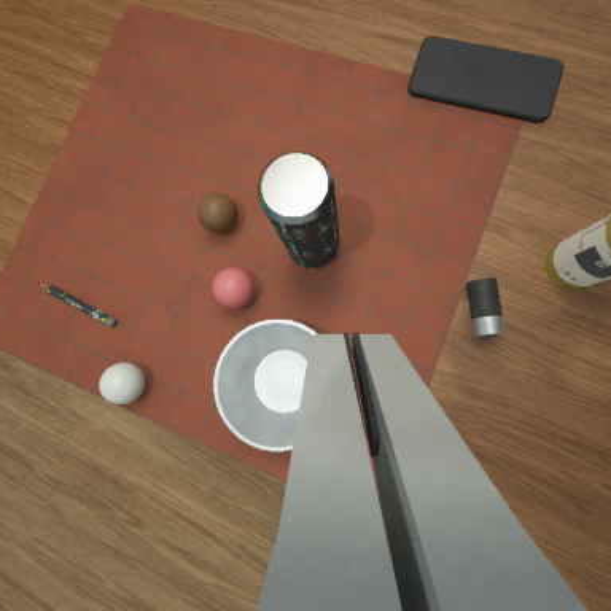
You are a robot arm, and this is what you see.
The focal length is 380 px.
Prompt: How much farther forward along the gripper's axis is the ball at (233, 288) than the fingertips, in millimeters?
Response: 237 millimeters

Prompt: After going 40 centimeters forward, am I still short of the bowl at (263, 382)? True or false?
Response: false

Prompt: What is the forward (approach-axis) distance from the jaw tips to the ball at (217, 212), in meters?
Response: 0.287 meters

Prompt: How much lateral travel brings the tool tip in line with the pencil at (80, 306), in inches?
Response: 9.7 inches to the left

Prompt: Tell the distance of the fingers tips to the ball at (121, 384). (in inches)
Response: 12.8 inches

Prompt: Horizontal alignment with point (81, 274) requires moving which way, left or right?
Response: left

